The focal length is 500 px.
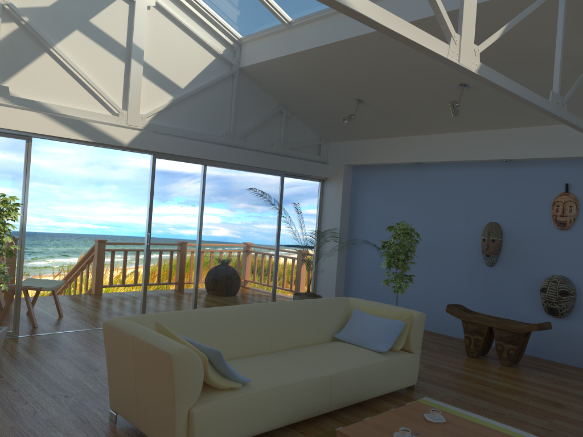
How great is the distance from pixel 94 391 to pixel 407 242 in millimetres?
3410

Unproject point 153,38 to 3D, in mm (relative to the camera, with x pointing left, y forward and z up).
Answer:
(1582, 5784, 2058)

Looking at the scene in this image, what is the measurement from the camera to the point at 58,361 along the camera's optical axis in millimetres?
4303

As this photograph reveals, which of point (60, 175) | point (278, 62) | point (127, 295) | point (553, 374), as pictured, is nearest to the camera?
point (553, 374)

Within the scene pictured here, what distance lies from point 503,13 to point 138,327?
3765 millimetres

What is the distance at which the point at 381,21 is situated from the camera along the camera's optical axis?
87.7 inches

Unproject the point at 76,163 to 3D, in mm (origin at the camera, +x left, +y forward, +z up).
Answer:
(4902, 11515, 1253)

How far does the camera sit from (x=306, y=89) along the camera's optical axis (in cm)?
650

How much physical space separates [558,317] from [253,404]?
13.1 ft

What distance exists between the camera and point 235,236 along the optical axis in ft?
22.0

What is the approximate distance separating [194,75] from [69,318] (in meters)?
3.25

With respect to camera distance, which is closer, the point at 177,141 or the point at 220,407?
the point at 220,407

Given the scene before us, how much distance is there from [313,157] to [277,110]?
3.20ft

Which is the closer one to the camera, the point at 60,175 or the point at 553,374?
the point at 553,374

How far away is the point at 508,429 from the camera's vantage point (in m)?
3.47

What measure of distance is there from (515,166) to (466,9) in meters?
3.65

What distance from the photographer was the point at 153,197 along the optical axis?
5.84 meters

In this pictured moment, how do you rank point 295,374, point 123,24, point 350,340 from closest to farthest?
point 295,374
point 350,340
point 123,24

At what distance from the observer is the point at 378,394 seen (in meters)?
3.77

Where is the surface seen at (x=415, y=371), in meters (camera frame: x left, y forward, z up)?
(-1.00, 4.09, -1.24)

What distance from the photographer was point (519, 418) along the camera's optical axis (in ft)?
12.3

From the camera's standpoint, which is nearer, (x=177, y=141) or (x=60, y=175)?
(x=177, y=141)

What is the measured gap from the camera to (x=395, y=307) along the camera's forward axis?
437 cm
